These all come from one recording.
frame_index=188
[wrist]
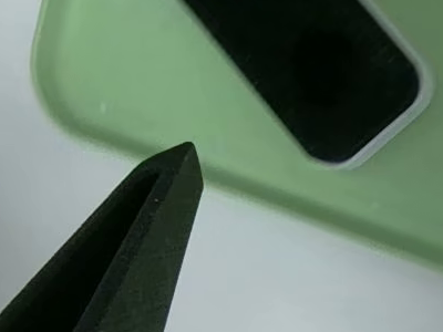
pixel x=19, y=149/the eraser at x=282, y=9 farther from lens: Pixel x=19, y=149.
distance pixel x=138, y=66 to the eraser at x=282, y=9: 9.1 cm.
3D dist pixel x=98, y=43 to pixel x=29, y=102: 4.8 cm.
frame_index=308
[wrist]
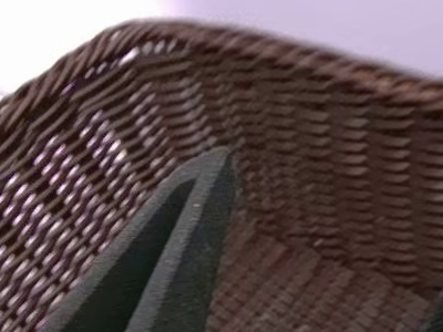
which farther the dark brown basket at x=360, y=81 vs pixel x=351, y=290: Pixel x=351, y=290.
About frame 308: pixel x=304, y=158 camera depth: 32.9 cm.
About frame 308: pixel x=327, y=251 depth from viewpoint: 34.8 cm.
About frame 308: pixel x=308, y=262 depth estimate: 35.1 cm.
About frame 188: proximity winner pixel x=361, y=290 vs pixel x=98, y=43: Pixel x=361, y=290.
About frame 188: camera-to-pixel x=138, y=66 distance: 34.5 cm.
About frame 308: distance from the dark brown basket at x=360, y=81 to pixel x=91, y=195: 14.4 cm.
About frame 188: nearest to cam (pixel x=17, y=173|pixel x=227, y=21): Pixel x=227, y=21.
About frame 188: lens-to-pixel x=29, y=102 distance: 37.5 cm.
